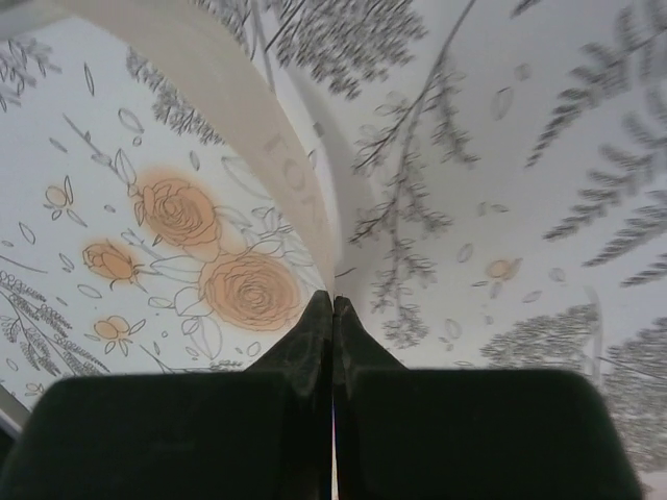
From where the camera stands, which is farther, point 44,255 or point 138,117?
point 44,255

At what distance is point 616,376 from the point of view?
0.568 ft

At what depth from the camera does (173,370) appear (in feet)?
0.622

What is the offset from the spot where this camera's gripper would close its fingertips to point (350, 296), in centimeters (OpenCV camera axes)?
(0.7, -0.1, 1.0)

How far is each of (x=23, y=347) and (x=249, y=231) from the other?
133 millimetres

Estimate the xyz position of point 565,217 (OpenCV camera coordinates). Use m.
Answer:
(0.079, -0.011, 0.135)

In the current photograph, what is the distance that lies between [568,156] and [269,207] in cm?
9.7

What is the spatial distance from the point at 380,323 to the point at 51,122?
5.33 inches

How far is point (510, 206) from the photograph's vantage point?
0.134 metres

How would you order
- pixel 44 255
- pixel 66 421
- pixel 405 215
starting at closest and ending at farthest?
pixel 66 421
pixel 405 215
pixel 44 255

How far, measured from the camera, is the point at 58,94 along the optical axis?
124 millimetres

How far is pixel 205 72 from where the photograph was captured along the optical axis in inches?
4.62

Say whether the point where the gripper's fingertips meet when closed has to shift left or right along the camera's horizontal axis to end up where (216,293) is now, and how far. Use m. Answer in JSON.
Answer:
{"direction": "left", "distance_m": 0.046}

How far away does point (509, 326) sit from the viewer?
16.2 cm

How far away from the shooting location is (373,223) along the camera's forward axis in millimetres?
141

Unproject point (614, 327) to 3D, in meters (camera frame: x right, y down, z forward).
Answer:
(0.112, 0.030, 0.159)

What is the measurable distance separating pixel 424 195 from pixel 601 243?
0.212ft

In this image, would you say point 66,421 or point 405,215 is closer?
point 66,421

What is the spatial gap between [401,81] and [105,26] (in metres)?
0.085

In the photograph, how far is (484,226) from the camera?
0.456 feet

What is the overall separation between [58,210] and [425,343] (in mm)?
150

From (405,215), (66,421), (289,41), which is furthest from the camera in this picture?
(405,215)

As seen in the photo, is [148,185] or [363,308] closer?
[148,185]

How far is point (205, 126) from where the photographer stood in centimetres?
12.7

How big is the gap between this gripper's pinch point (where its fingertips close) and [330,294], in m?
0.010

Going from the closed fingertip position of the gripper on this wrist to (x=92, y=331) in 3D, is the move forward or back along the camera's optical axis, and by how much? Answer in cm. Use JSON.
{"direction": "forward", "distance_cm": 3.0}

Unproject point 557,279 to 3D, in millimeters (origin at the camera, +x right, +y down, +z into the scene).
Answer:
(83, 11, 149)
